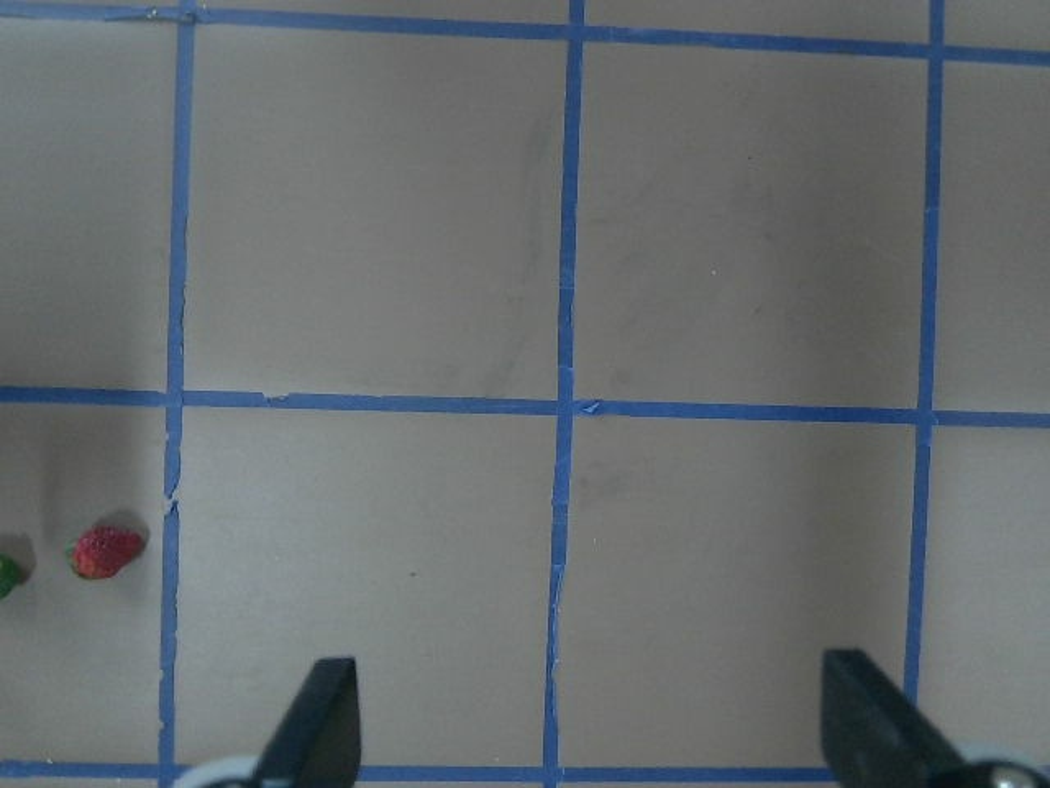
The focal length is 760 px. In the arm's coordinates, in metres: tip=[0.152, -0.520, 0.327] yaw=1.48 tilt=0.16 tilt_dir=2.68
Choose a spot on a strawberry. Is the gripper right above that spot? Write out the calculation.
Strawberry: at (104, 549)
Going straight down, the gripper lands at: (524, 511)
Error right in the image: about -0.250 m
Error up in the image: about -0.014 m
Image right, in the arm's axes = (cos(yaw), sin(yaw)) = (cos(1.48), sin(1.48)) = (0.091, 0.996)
Image up, in the arm's axes = (-sin(yaw), cos(yaw)) = (-0.996, 0.091)
Move = error right * image right + error up * image up = -0.250 * (0.091, 0.996) + (-0.014) * (-0.996, 0.091) = (-0.009, -0.250) m
Goal = tip + move = (0.152, -0.520) + (-0.009, -0.250) = (0.143, -0.770) m
Distance to move = sqrt((-0.009)^2 + (-0.250)^2) = 0.250 m
Lined up (within 0.02 m)? 0.250 >= 0.02, so no
